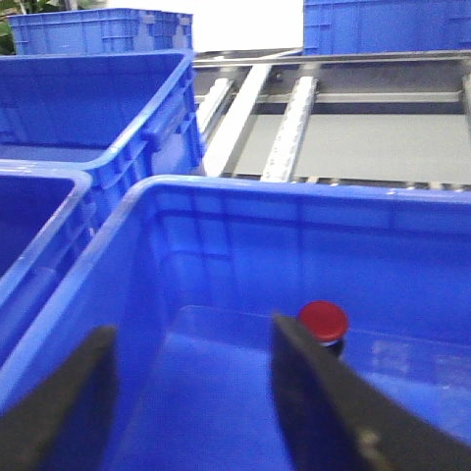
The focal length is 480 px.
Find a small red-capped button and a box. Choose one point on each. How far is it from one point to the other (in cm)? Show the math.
Small red-capped button: at (322, 318), depth ≈ 38.9 cm
Box: at (340, 26), depth ≈ 129.7 cm
Difference in the image plane ≈ 67.4 cm
Depth difference = 129.7 − 38.9 = 90.8 cm
Total distance = √(difference in the image plane² + depth difference²) = √(67.4² + 90.8²) = 113.1 cm
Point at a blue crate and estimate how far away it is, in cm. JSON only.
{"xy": [189, 267], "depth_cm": 48.3}
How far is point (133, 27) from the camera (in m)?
1.494
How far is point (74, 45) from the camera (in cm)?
150.2
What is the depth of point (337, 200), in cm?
37.9
